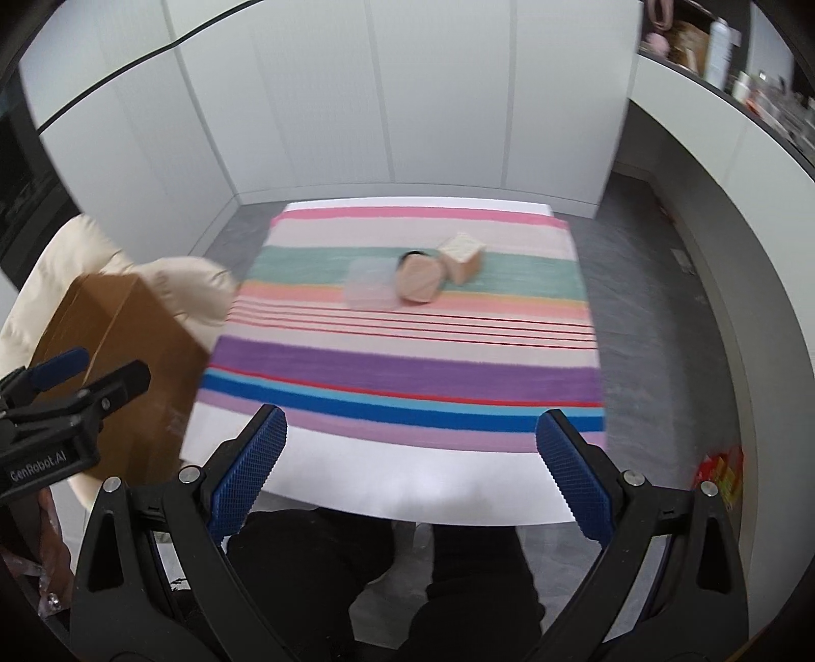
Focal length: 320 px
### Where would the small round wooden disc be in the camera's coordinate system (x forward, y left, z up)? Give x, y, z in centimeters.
(41.6, -1.5, 6.3)

